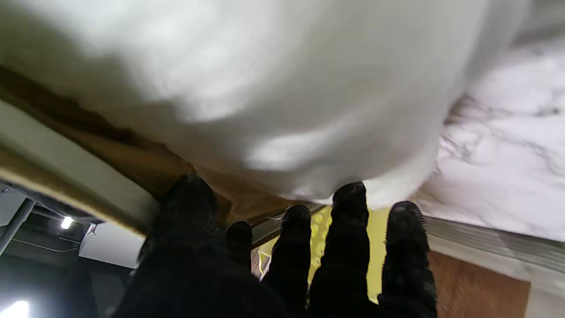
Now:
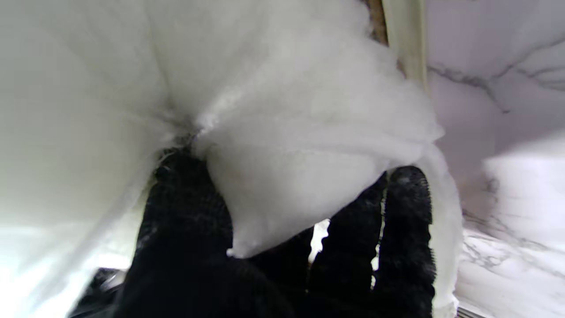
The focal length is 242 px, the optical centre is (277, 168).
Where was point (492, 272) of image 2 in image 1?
[468, 163]
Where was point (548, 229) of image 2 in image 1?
[508, 87]
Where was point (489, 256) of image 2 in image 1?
[465, 144]
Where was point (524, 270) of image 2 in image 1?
[497, 149]
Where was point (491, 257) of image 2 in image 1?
[467, 144]
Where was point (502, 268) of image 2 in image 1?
[478, 154]
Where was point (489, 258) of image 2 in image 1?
[465, 146]
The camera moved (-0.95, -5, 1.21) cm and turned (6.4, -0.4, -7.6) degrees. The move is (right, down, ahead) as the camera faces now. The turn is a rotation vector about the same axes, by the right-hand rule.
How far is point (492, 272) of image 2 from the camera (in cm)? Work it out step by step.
Same point in image 1: (468, 163)
Lens distortion: small
With the camera's turn undone = (468, 163) rotated by (-6.4, 0.4, 7.6) degrees = (470, 216)
Disparity in y = 216 - 272 = -56 px
Pixels from centre = 216 - 168 = 48 px
Depth = (focal length * move down - pixels from centre * move ahead) / disparity = (242 * (-5) - 48 * 1.21) / (-56) = (-1210 - 58.08) / (-56) = -1268.08 / (-56) = 22.6 cm
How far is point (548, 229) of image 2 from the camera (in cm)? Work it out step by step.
Same point in image 1: (508, 87)
Lens distortion: too large to triangulate
Depth by eye ~ 14.0 cm
